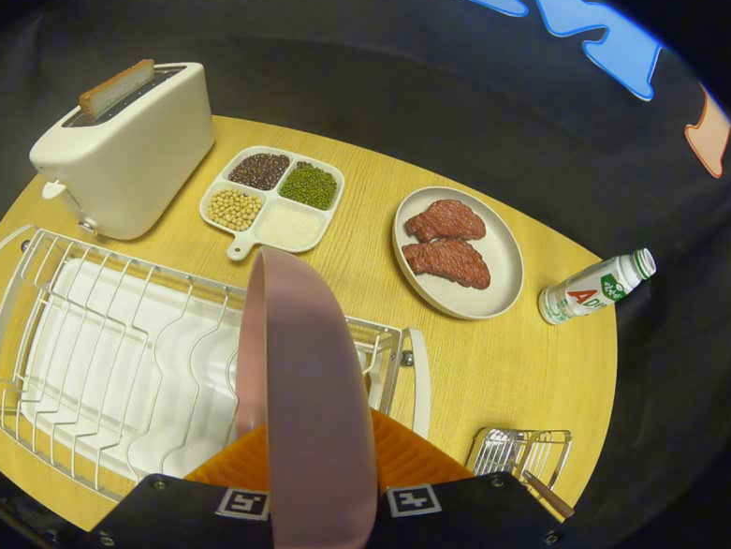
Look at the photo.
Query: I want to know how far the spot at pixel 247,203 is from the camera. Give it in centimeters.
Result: about 34.0 centimeters
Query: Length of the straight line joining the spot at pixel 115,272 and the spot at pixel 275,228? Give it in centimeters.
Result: about 19.3 centimeters
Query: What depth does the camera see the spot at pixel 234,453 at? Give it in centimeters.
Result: about 8.2 centimeters
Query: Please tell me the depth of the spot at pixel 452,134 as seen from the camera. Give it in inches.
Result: about 18.2 inches
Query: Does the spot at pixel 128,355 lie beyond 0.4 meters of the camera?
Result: no
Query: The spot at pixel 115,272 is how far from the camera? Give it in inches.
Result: about 9.8 inches
